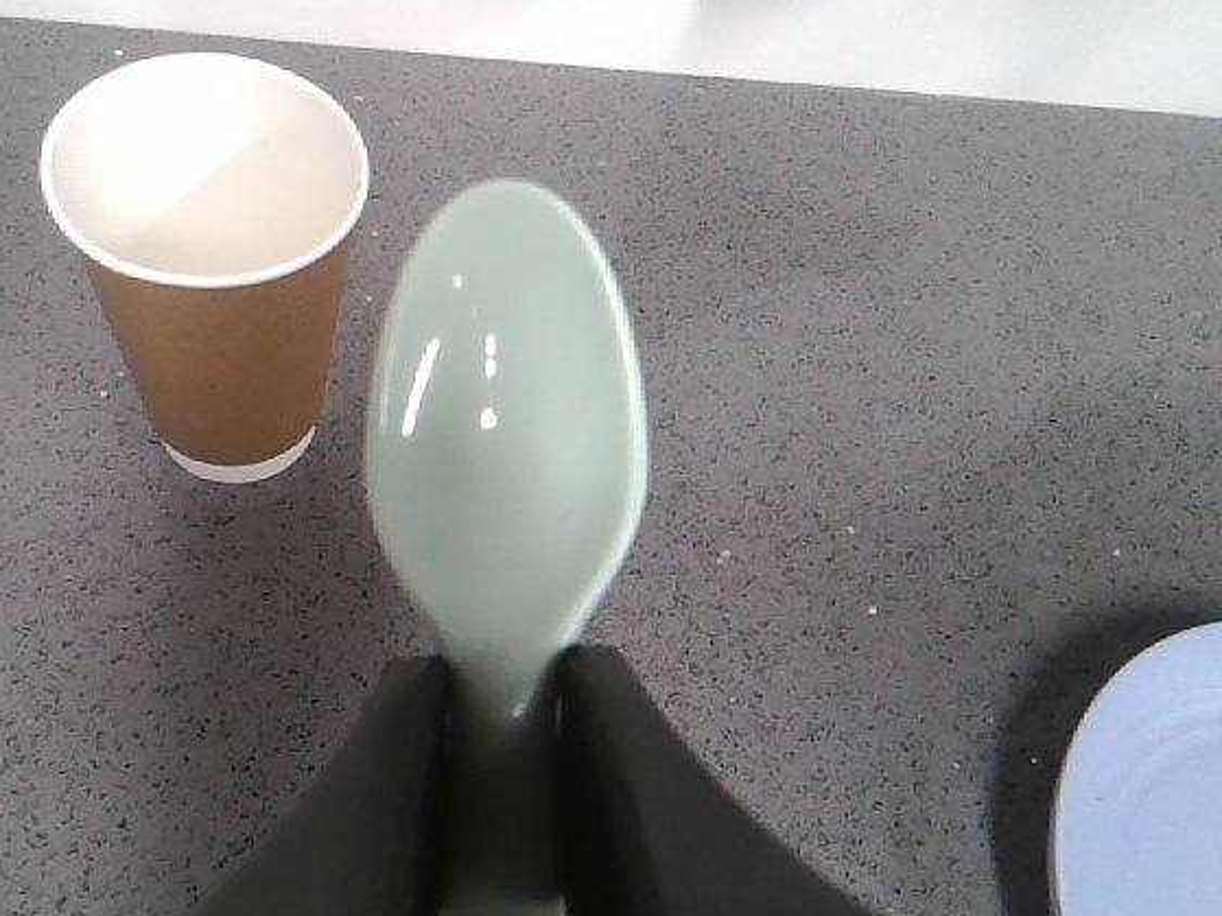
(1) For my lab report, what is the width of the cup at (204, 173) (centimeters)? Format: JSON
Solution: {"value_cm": 8.2}
